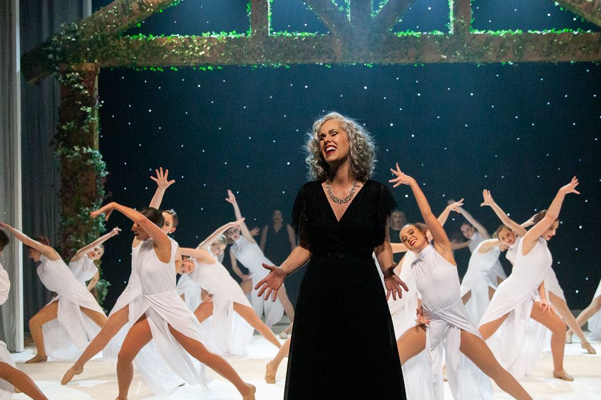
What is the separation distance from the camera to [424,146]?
37.5 feet

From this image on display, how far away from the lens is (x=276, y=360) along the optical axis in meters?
6.60

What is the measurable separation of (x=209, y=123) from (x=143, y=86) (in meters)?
1.11

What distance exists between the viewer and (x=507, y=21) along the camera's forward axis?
35.6 feet

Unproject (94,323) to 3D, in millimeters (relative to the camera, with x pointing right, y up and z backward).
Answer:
(-2110, -1276, -7835)

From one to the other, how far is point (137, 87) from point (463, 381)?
7970mm

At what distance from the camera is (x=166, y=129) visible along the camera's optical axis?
11.6 metres

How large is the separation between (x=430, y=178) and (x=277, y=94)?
263 centimetres

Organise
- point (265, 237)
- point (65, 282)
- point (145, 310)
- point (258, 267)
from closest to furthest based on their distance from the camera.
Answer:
1. point (145, 310)
2. point (65, 282)
3. point (258, 267)
4. point (265, 237)

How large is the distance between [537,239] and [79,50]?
247 inches

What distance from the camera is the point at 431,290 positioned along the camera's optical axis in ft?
16.0

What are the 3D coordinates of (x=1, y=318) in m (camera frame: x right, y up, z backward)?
(-3.33, -1.33, -8.57)

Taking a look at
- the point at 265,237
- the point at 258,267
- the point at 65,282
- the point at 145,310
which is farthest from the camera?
the point at 265,237

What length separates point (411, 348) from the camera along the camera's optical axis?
488cm

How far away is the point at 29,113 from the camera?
10.0 metres

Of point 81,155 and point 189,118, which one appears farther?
point 189,118

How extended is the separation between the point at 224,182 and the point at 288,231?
1232mm

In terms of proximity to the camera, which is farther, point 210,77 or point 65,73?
point 210,77

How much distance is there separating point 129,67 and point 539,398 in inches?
269

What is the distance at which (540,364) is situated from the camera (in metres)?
7.29

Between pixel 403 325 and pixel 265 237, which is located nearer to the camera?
pixel 403 325

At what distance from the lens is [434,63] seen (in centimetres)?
1133

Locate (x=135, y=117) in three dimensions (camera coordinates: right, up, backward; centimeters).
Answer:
(-247, 123, -1158)
